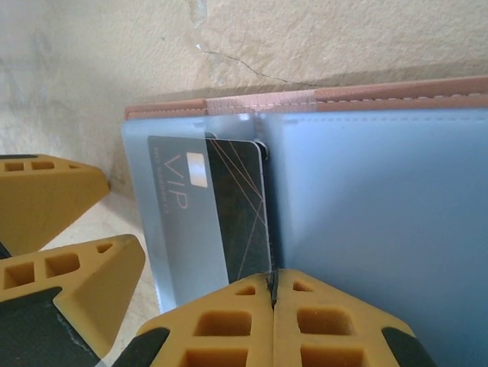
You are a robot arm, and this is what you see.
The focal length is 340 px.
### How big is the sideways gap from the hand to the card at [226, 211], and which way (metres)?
left: 0.016 m

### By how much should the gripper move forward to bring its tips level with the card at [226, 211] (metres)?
approximately 0.021 m

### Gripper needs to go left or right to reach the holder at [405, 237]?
right

